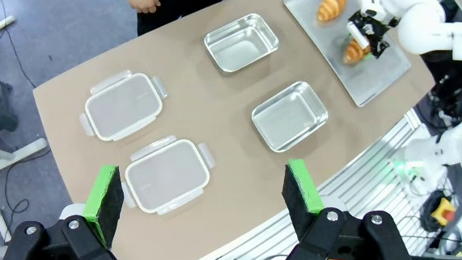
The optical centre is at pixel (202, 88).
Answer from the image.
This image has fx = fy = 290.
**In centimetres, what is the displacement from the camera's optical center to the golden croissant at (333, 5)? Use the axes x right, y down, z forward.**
(41.4, -26.4, 84.2)

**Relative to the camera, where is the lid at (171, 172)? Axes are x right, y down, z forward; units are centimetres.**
(-7.5, 20.4, 69.1)

